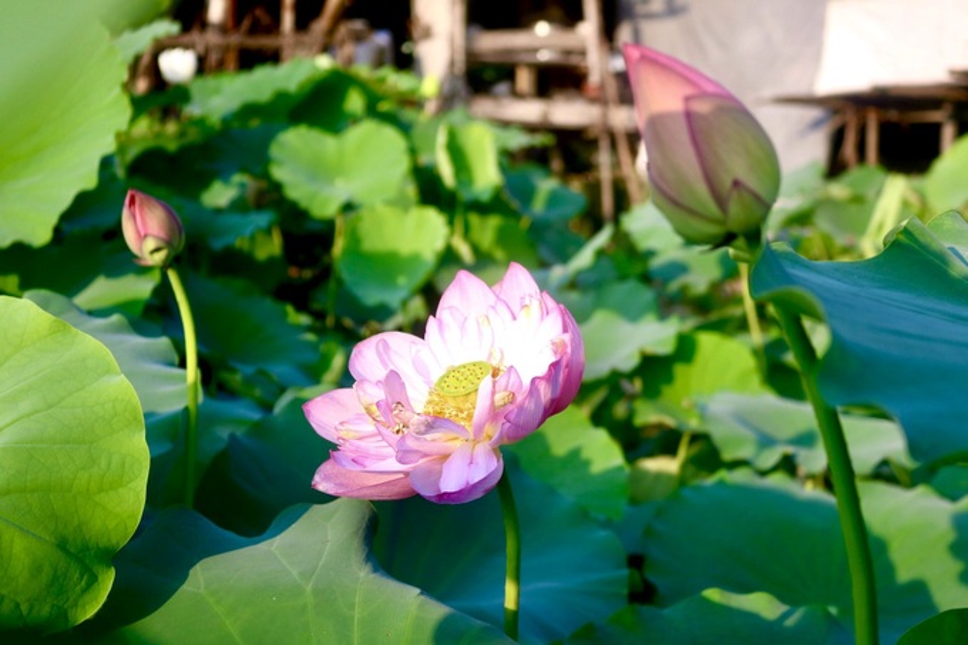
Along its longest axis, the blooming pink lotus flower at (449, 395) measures 19.2 cm.
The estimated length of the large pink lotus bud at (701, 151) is 13.3 cm.
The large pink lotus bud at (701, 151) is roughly 7.1 cm across.
